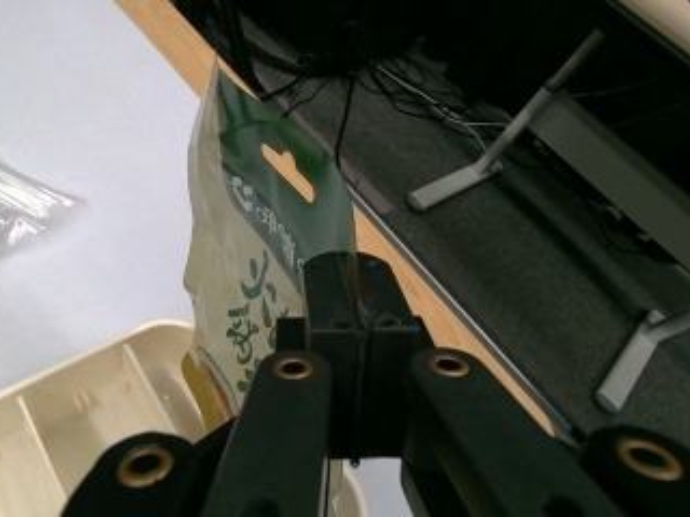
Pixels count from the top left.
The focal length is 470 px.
what is the distance from camera to the spot at pixel column 464, row 281 minus the distance to the spot at pixel column 624, row 35
[centimetres] Just the number.
58.0
Depth estimate for the spot at pixel column 397, row 350, please. [centimetres] Just the number.
8.0
the camera and the spot at pixel column 497, row 266 less than 85cm apart?
No.
What's the depth of the spot at pixel column 302, row 57 in this frame? [centimetres] Just the number.
169.5
what is distance of the spot at pixel column 477, row 442 to the camera
[centimetres] Just the number.
5.7
Camera distance of the spot at pixel column 184, row 192? [centimetres] Just the number.
35.8
Roughly how far is the spot at pixel column 302, row 57 from the spot at pixel column 184, row 192 in the actual scene? [centimetres] Just the number.
150.2
